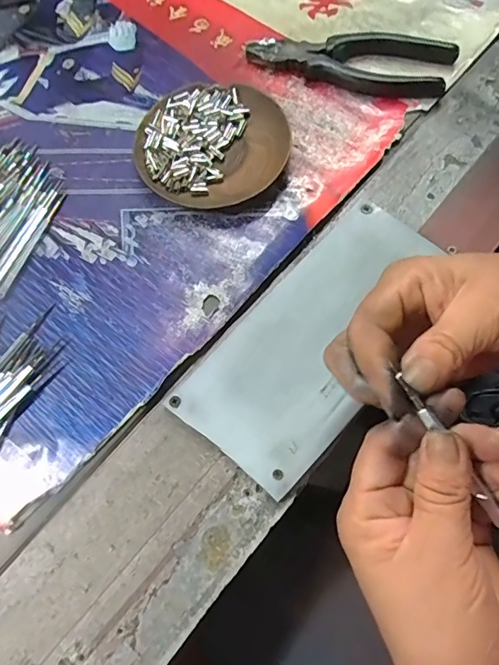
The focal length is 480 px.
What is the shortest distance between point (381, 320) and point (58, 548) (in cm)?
22.6

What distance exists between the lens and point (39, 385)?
31.5 centimetres

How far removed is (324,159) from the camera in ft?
1.207

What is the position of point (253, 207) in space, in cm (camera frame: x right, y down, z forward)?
(0.3, -9.2, 35.7)

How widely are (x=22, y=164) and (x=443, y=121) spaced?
0.329 meters

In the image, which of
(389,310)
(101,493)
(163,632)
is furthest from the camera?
(101,493)

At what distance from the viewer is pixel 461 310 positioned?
22.0 centimetres

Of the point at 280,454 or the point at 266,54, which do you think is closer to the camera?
the point at 280,454

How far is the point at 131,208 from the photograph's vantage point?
36.2 cm

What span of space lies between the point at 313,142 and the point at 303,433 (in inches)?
8.81

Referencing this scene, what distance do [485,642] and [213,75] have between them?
0.420m

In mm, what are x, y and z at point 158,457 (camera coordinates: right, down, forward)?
(-56, 77, 299)

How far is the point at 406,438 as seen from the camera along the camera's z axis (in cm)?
22.3

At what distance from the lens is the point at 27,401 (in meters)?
0.312

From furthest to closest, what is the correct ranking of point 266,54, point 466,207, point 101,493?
point 266,54 > point 466,207 > point 101,493

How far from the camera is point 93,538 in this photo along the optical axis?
284 mm

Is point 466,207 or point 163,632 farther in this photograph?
point 466,207

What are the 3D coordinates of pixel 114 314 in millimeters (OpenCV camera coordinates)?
(-93, -12, 333)

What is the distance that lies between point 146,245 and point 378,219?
0.167 meters

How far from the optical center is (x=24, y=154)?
1.241 ft

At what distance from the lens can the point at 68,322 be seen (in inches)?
13.06

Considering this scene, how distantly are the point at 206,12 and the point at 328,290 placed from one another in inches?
11.60
